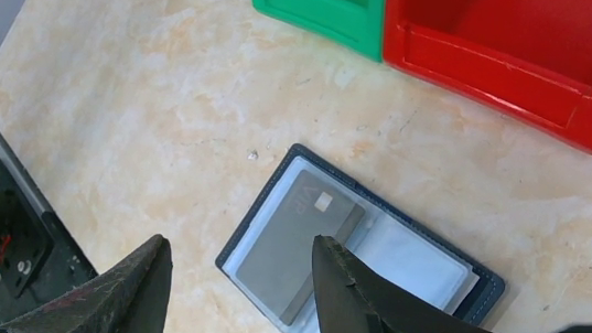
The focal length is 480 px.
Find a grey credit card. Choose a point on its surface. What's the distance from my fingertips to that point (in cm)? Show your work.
Where the fingertips would meet: at (243, 244), depth ≈ 14.9 cm
Grey credit card: at (315, 211), depth ≈ 29.7 cm
Forward = object depth − fingertip depth = 29.7 − 14.9 = 14.8 cm
Right of the fingertips ≈ 4.1 cm
Down from the fingertips ≈ 0.0 cm
Total distance = √(forward² + right² + down²) = √(14.8² + 4.1² + 0.0²) = 15.4 cm
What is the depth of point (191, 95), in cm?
41.1
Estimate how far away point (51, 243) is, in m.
0.465
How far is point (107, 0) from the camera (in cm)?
53.5
